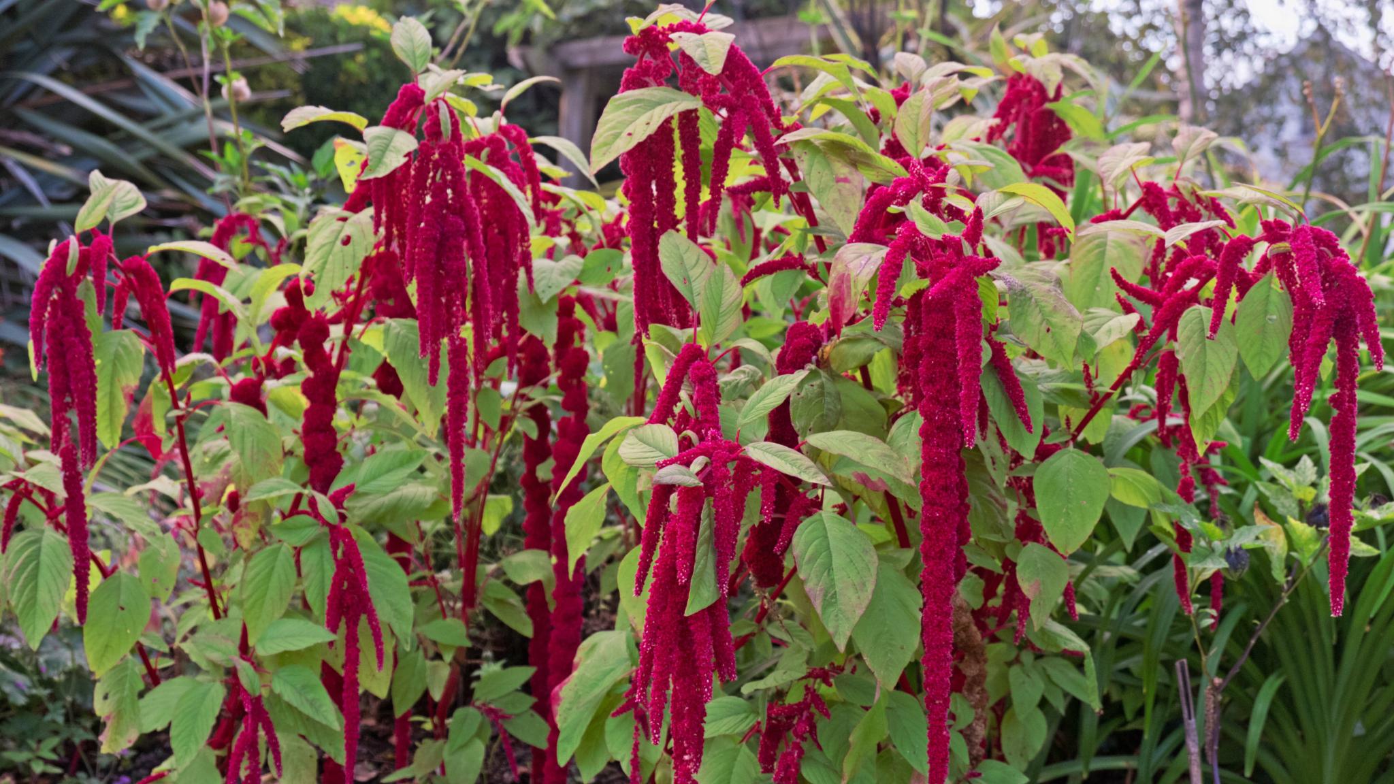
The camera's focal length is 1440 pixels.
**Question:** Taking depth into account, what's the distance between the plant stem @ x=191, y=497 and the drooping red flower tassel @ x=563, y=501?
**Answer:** 37 cm.

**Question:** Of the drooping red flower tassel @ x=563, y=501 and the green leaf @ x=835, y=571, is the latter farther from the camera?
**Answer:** No.

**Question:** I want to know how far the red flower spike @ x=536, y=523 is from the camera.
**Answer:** 155 cm.

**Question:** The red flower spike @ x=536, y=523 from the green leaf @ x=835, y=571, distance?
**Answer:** 60 cm.

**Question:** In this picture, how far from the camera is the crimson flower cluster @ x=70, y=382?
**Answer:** 116 cm.

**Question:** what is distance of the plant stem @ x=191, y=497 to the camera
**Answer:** 139 cm.

